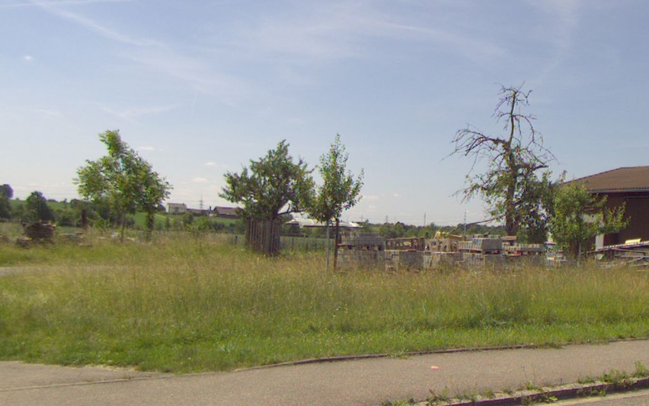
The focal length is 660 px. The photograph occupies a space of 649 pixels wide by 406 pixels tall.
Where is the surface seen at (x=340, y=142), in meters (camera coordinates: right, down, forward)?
(0.42, -1.49, 17.19)

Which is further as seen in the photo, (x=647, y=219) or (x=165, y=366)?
(x=647, y=219)

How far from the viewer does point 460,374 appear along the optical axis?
6.73m

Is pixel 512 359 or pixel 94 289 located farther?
pixel 94 289

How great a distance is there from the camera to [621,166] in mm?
43373

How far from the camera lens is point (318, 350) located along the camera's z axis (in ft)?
24.8

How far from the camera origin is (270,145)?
3124cm

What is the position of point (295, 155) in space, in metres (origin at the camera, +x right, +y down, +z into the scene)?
(-1.24, -1.99, 29.91)

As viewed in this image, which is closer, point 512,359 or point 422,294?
point 512,359

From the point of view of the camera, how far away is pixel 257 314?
353 inches

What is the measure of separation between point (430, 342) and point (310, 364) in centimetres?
192

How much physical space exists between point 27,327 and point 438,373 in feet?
18.7

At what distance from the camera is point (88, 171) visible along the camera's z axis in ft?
105

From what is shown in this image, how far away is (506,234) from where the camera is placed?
21817mm

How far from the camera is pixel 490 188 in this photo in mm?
26506

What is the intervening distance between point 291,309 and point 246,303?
0.92 meters

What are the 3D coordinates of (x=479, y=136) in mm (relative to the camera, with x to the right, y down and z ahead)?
(6175, -2526, 26230)

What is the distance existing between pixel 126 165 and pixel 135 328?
2561 centimetres

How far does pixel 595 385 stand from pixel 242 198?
75.4 feet

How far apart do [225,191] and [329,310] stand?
21.1 meters

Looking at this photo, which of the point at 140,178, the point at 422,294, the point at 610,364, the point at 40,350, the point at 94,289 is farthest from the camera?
the point at 140,178

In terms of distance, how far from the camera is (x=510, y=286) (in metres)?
10.6

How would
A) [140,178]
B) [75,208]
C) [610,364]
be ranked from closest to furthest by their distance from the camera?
1. [610,364]
2. [75,208]
3. [140,178]
